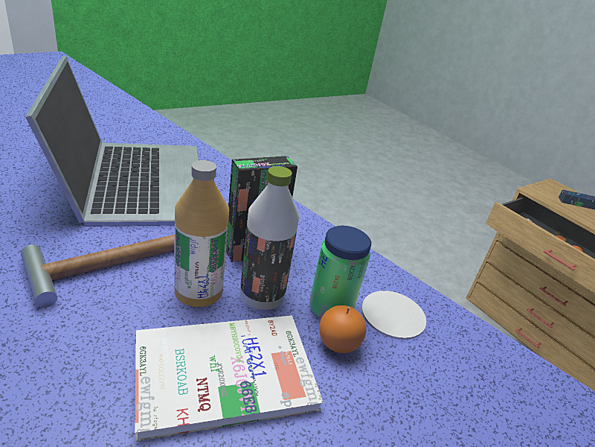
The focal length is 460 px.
For this image, determine the depth of the jar near [340, 269]. Answer: The jar near [340, 269] sits 604 millimetres from the camera.
Estimate how far from the lens the book near [220, 376] is. Answer: The book near [220, 376] appears at a camera distance of 539 millimetres.
Could you estimate how far the laptop near [105, 167] is from the camera? Answer: In camera coordinates, the laptop near [105, 167] has a depth of 905 millimetres.
How far does the camera sit from the bottle near [269, 243]? Answer: The bottle near [269, 243] lies at roughly 597 millimetres from the camera.
Who's closer to the camera, the spot at [483, 270] or the spot at [236, 271]? Answer: Of the spot at [483, 270] and the spot at [236, 271], the lower depth value goes to the spot at [236, 271].
How far are the laptop near [105, 167] and the bottle near [269, 243] from each other? Answer: The straight-line distance between the laptop near [105, 167] and the bottle near [269, 243] is 480 millimetres.
distance the spot at [308, 296] and the jar near [340, 269] Answer: The distance separating the spot at [308, 296] and the jar near [340, 269] is roughly 117 millimetres.
What's the depth to the spot at [266, 350]? Answer: The spot at [266, 350] appears at a camera distance of 581 millimetres.
